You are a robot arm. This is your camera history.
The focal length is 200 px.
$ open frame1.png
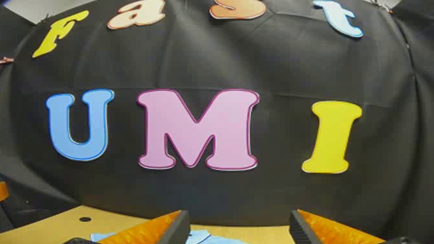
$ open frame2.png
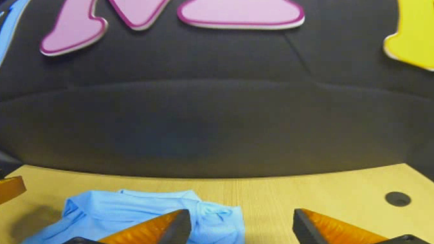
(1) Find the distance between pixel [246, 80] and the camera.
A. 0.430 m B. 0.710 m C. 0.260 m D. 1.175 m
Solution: C
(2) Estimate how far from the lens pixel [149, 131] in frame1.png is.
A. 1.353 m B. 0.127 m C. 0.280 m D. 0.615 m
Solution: D
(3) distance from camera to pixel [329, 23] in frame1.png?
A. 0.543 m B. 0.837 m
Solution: A
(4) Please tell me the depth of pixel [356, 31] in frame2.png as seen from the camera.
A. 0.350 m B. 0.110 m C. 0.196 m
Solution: C
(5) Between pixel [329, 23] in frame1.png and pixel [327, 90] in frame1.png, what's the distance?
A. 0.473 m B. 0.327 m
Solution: B
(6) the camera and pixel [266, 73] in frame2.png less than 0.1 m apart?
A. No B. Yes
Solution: A
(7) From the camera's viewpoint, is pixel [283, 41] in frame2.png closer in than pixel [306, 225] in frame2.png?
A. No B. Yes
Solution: A
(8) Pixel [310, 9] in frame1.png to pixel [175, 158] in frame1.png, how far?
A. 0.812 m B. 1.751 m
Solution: A
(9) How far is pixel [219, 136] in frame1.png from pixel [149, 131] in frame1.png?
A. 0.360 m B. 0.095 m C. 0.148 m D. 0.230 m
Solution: D
